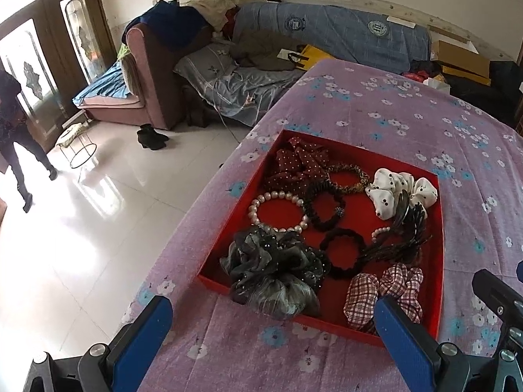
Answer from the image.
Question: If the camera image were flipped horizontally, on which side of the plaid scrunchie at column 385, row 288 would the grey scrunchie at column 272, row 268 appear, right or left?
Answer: right

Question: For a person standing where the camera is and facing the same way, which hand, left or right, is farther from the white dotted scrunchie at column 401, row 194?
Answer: left

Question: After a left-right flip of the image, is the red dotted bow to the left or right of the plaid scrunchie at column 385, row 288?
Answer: right

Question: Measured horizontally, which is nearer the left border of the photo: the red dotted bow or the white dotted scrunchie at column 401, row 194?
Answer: the red dotted bow

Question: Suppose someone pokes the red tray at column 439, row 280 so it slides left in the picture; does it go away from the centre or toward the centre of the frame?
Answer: toward the centre

